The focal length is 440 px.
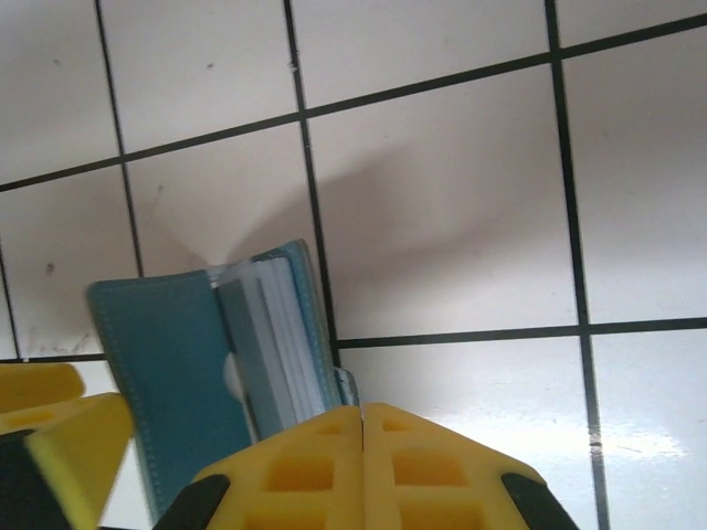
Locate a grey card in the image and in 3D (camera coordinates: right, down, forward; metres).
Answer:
[245,353], at (-0.045, 0.035, 0.181)

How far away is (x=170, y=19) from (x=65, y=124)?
0.08 meters

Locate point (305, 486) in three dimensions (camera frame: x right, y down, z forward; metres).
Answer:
(-0.008, 0.036, 0.072)

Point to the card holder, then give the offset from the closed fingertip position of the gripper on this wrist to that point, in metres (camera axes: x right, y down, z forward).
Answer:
(167, 366), offset (-0.071, 0.001, 0.069)

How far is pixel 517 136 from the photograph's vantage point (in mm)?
161

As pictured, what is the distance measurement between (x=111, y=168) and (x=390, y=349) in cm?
16.7

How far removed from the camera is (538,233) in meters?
0.16

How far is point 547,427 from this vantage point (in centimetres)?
16.8

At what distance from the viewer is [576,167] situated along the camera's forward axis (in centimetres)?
15.6

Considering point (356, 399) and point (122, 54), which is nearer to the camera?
point (356, 399)

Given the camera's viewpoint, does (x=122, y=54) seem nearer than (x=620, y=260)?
No

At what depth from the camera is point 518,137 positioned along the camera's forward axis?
161 millimetres

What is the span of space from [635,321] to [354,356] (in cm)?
10.9

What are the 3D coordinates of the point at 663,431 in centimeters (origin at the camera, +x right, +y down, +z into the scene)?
(11.2, 5.8, 15.6)

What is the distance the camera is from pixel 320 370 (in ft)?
0.59

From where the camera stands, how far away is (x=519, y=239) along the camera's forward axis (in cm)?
16.5

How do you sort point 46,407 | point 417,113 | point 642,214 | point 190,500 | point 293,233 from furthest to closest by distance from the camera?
point 293,233 > point 417,113 > point 642,214 > point 46,407 > point 190,500

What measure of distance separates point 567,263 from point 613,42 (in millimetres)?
78

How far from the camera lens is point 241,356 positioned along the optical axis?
18.1cm
